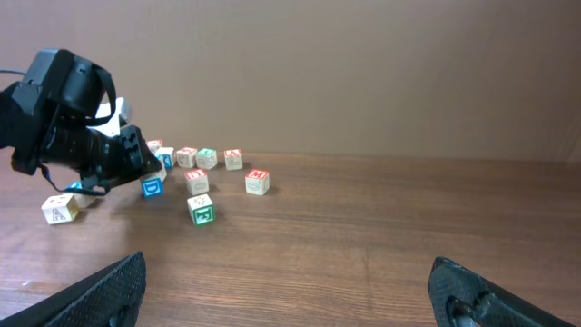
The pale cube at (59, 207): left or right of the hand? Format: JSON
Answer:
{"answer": "left"}
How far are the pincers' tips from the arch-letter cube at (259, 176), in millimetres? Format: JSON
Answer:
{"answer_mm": 390}
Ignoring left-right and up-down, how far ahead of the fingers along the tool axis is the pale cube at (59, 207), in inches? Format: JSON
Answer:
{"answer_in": 10.6}
